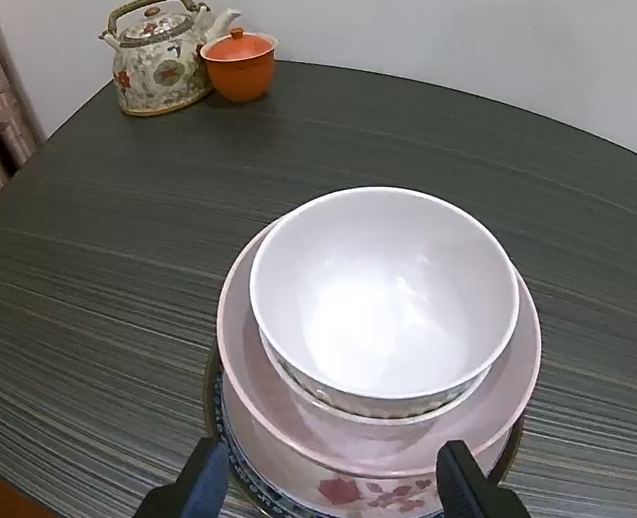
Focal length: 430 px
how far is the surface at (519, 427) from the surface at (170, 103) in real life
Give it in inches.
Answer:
18.2in
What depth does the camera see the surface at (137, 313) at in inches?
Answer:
11.7in
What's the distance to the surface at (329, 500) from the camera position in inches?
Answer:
7.4in
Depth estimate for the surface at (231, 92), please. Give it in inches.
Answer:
17.8in
